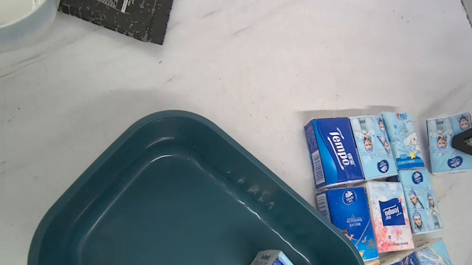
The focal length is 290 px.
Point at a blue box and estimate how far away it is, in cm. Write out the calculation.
Pixel: (330, 139)
Edge pixels: (326, 118), (340, 184)
Size in pixels = √((340 - 326)² + (184 - 118)²) = 67 px
Actual size ≈ 7.1 cm
Depth = focal length · actual size / size in pixels = 290 · 7.1 / 67 = 30.7 cm
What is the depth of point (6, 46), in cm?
22.3
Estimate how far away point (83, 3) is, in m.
0.274
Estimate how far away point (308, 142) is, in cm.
33.5
